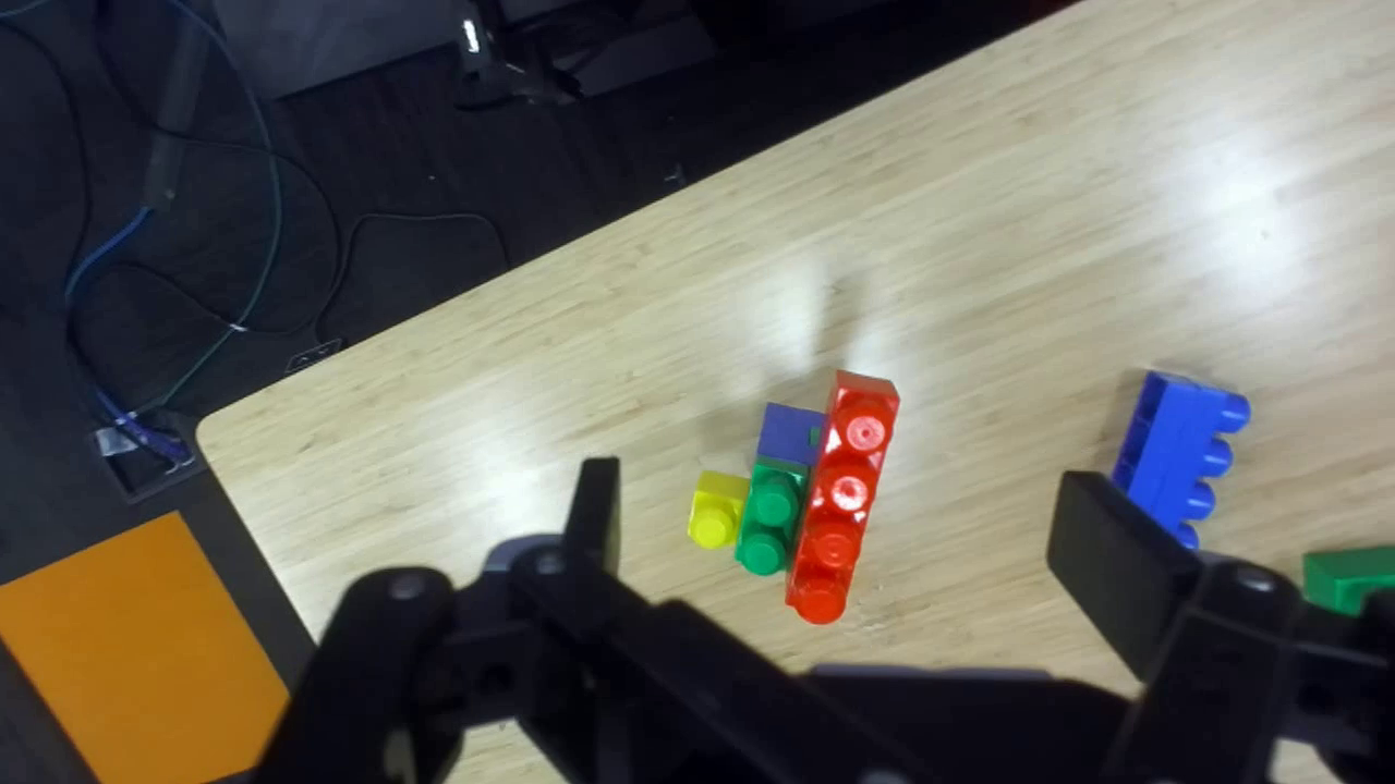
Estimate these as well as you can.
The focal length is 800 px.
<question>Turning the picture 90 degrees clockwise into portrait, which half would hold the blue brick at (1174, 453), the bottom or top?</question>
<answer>Bottom.</answer>
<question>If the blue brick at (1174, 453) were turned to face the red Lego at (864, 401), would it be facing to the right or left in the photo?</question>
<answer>Left.</answer>
